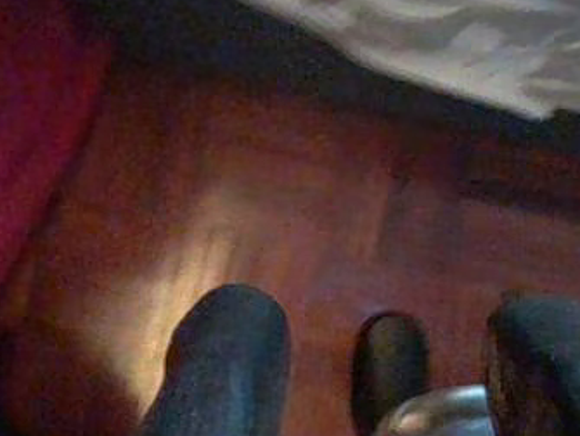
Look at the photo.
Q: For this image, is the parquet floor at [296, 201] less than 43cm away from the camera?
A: no
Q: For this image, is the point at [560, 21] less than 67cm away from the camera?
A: yes
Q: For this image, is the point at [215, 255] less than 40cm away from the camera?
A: no
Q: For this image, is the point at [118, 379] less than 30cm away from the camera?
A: no
